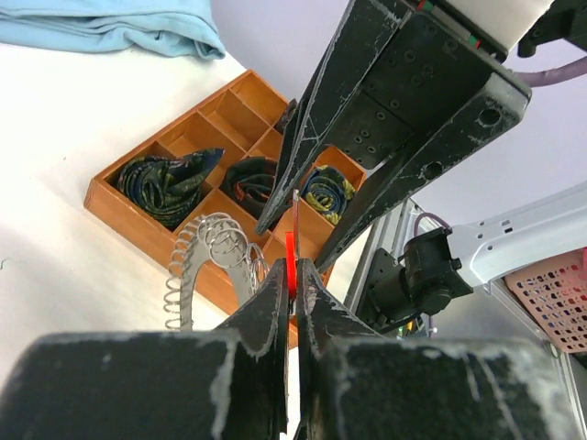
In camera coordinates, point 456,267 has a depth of 41.0 centimetres.
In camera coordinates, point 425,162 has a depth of 16.5 centimetres.
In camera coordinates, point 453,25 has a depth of 14.3 centimetres.
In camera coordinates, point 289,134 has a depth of 22.0 centimetres.
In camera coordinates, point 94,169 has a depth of 38.1 centimetres.
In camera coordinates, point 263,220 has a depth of 18.5 centimetres.
